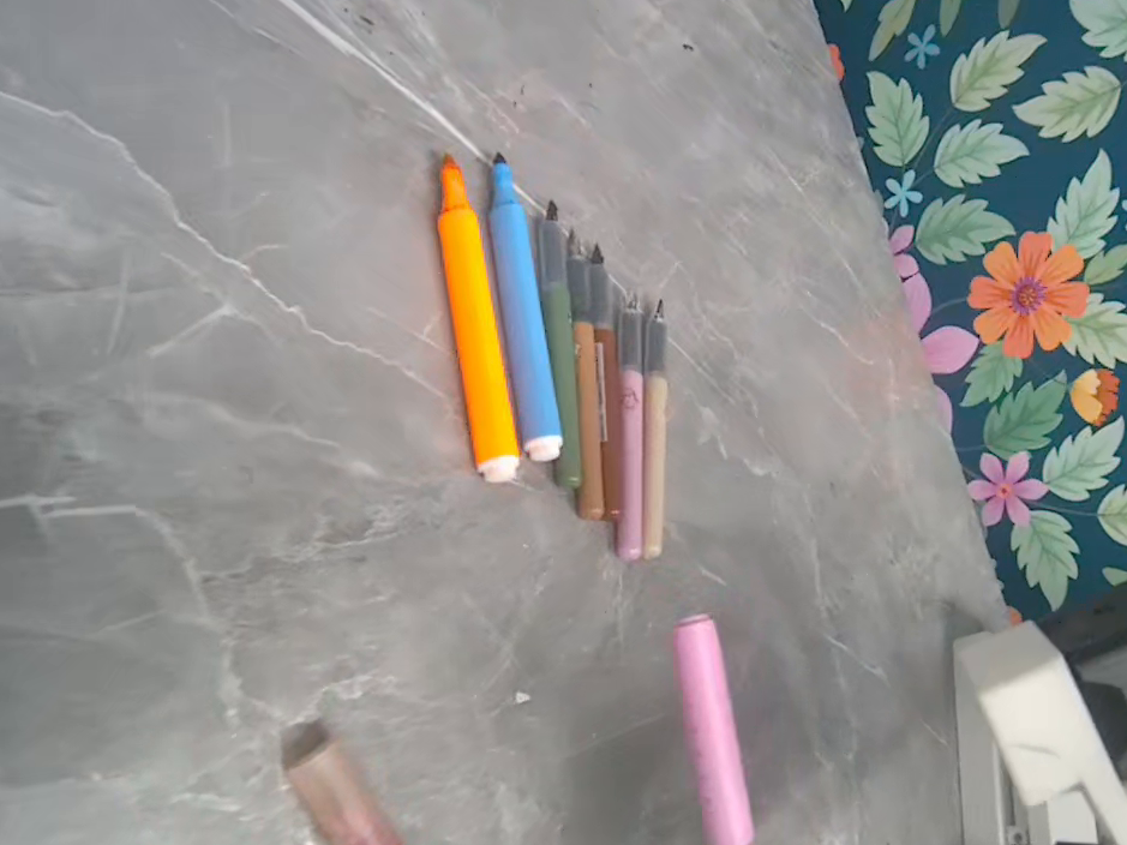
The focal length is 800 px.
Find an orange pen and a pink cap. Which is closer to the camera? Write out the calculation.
Orange pen: at (460, 223), depth ≈ 30.4 cm
Pink cap: at (700, 664), depth ≈ 21.1 cm
Comparison: 21.1 < 30.4
Answer: pink cap
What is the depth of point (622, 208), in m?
0.399
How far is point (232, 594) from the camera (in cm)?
22.8
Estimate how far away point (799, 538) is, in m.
0.439
